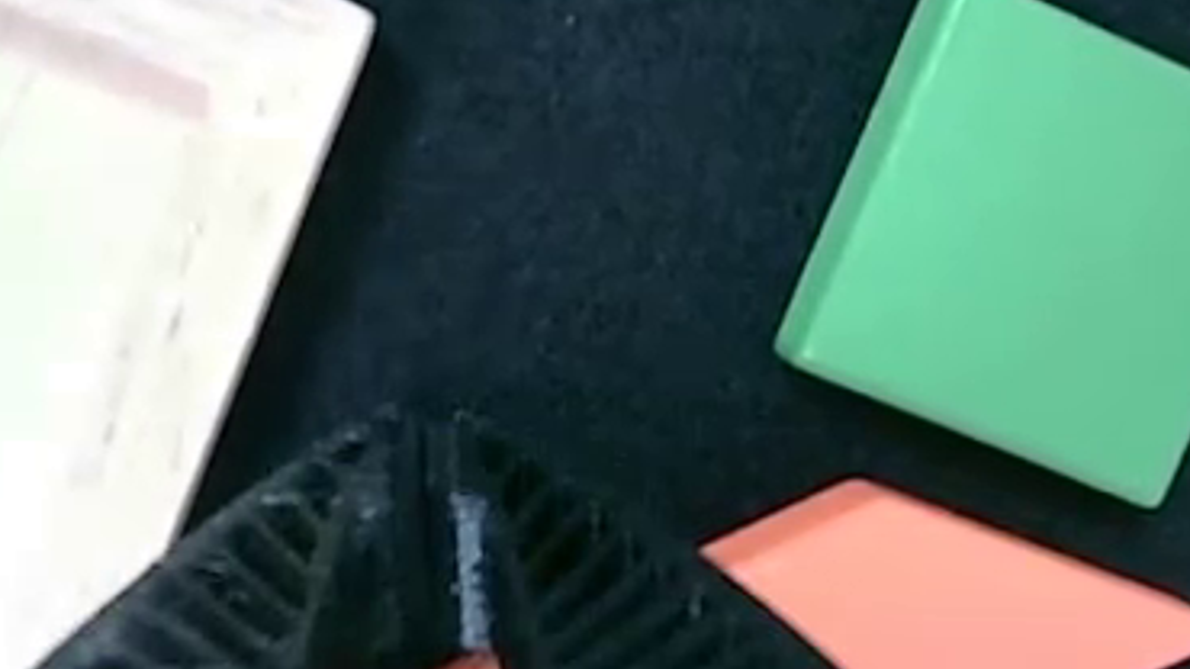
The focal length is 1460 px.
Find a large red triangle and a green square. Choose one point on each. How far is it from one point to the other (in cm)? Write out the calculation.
Large red triangle: at (972, 632), depth ≈ 12.6 cm
Green square: at (1053, 229), depth ≈ 12.3 cm
Difference in the image plane ≈ 3.5 cm
Depth difference = 12.6 - 12.3 = 0.3 cm
Distance = sqrt(difference in the image plane^2 + depth difference^2) = sqrt(3.5^2 + 0.3^2) = 3.5 cm
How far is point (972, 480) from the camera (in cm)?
13.4
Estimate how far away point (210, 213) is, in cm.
12.2
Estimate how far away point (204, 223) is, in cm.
12.2
